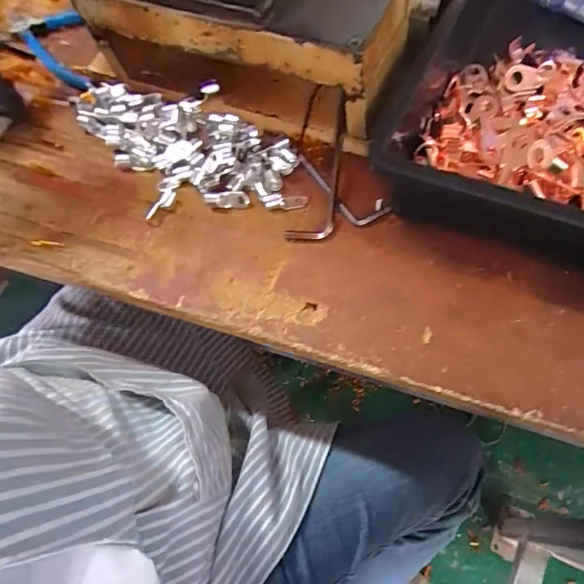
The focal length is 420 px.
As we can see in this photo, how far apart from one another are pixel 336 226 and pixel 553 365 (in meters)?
0.18

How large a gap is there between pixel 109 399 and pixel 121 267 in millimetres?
112

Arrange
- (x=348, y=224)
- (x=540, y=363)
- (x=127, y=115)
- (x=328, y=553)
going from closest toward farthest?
(x=540, y=363)
(x=348, y=224)
(x=328, y=553)
(x=127, y=115)

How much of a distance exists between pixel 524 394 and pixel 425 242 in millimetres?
128

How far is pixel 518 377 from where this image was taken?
244mm

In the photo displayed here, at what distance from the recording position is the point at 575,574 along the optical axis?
27.13 inches

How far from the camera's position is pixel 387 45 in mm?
324

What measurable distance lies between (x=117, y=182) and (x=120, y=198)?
0.065 ft

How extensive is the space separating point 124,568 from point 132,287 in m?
0.19

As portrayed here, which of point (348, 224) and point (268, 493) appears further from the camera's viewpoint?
point (268, 493)

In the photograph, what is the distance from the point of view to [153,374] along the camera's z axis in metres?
0.44

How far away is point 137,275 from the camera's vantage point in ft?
1.12

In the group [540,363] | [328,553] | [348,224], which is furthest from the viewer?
[328,553]

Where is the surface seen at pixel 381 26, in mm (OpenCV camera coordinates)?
(64, -176, 303)

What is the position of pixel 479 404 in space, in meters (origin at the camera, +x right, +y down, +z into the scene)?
(0.119, 0.072, 0.243)

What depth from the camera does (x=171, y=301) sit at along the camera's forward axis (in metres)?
0.32

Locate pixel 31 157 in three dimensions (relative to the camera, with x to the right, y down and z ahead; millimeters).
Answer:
(-221, -112, 429)

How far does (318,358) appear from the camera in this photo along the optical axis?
284 mm

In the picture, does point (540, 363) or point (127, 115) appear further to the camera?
point (127, 115)

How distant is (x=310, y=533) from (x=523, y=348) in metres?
0.26

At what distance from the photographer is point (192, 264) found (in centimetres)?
33.8

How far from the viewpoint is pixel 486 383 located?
0.25m
